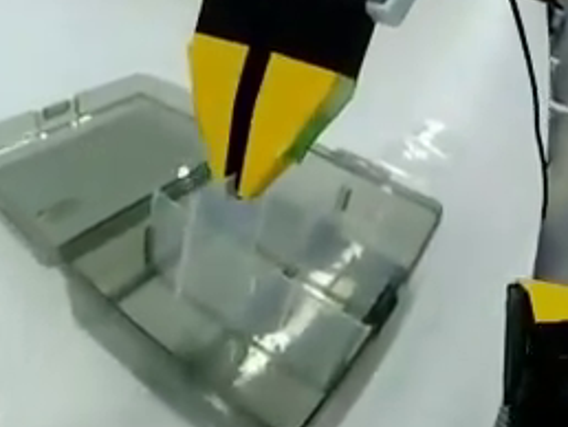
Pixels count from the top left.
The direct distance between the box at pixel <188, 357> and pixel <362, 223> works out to 12.9cm.
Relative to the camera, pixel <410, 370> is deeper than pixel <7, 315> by 3.2cm.
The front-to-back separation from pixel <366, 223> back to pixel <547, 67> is 43.2cm.
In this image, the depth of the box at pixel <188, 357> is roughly 20.1cm.
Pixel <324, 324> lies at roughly 17.5cm from the camera.
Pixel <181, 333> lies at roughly 21.0cm from the camera.
